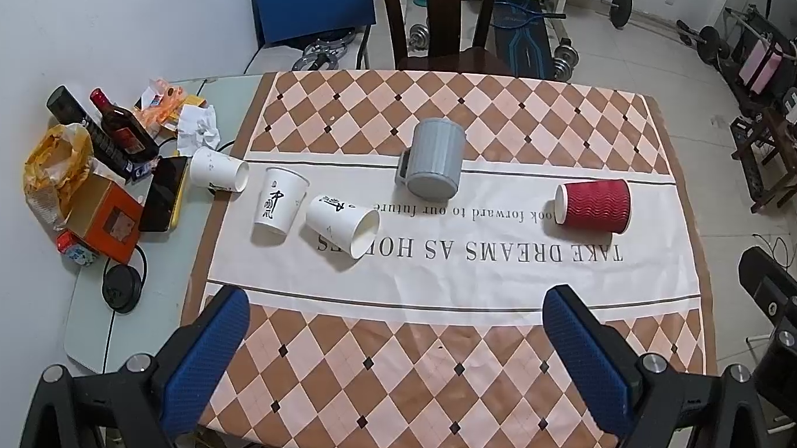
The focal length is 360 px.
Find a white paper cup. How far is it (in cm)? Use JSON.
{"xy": [341, 223], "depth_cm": 45.4}
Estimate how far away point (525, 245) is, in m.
0.49
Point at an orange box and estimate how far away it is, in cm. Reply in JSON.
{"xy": [105, 212], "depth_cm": 43.2}
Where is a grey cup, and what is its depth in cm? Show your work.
Location: (431, 165)
Endpoints: (423, 198), (441, 118)
Size in the image = √((441 − 423)² + (198 − 118)²) = 82 px
Actual size ≈ 11.9 cm
Depth = focal length × actual size ÷ size in the image = 360 × 11.9 ÷ 82 = 52.2 cm
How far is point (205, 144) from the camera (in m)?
0.61
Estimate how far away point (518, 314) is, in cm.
43.7
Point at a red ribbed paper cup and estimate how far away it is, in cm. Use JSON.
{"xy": [599, 204], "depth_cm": 44.5}
